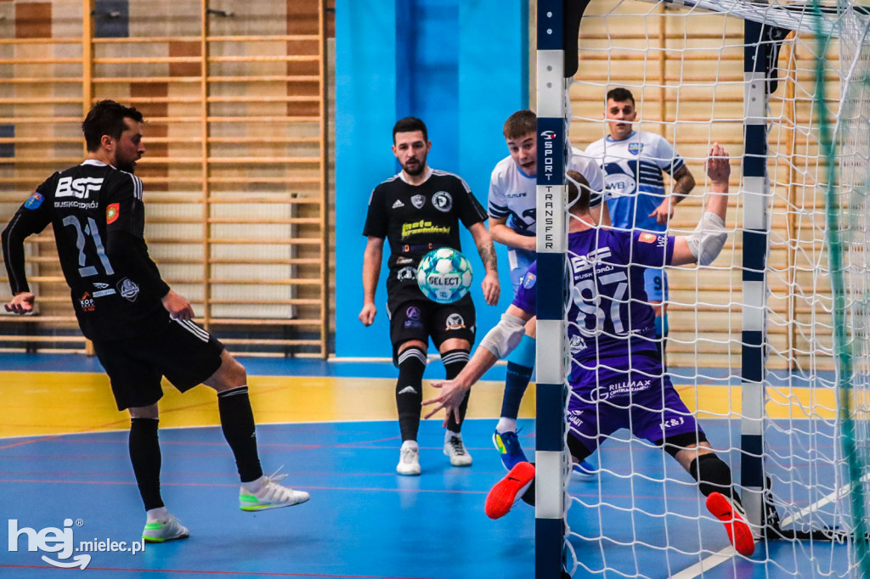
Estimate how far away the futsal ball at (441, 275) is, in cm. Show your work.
Edges: (444, 247), (444, 304)
Actual size ~ 28.8 cm
Size in the image = 304 - 247 = 57 px
Focal length ~ 2010 px
Distance from the camera = focal length * actual size / size in the image = 2010 * 28.8 / 57 = 1015.6 cm
